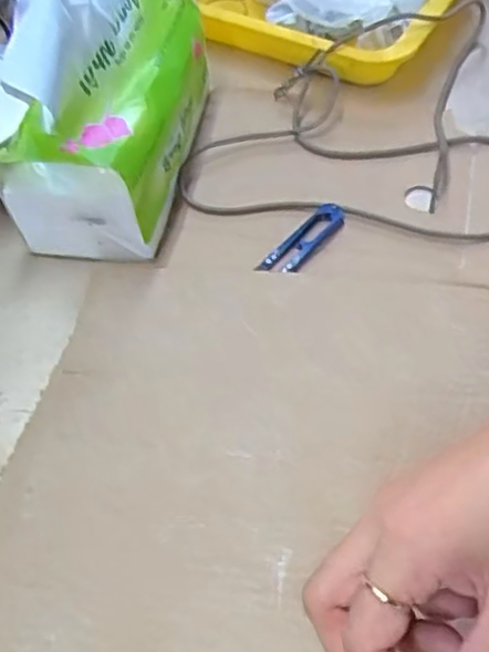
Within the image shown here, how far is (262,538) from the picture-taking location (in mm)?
384

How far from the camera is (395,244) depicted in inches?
19.37

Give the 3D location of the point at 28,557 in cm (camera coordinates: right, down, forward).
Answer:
(-11.3, 12.1, 39.8)

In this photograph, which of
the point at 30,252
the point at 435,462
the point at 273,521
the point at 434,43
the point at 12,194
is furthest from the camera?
the point at 434,43

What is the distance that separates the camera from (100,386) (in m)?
0.445

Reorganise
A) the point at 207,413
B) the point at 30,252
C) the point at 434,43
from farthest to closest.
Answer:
the point at 434,43 > the point at 30,252 > the point at 207,413

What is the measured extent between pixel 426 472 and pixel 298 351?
18.4 centimetres

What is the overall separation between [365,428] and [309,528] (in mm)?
65

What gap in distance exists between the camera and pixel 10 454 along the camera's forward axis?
0.434 m

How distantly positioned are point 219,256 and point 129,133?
0.103 m

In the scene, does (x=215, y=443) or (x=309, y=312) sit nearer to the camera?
(x=215, y=443)

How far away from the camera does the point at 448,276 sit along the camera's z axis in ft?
1.522

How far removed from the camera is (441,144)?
53.2cm

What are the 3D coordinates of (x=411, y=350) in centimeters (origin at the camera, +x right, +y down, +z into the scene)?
(10.1, 1.5, 43.5)

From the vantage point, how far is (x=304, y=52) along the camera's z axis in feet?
1.932

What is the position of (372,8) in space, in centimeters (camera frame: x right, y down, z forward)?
(10.2, -25.5, 56.0)

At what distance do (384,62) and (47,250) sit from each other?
299 millimetres

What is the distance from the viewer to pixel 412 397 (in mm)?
420

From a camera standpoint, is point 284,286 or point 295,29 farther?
point 295,29

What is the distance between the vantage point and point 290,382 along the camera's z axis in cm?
43.3

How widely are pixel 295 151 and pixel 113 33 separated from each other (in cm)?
15.8

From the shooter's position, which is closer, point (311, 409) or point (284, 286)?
point (311, 409)

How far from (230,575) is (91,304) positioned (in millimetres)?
198
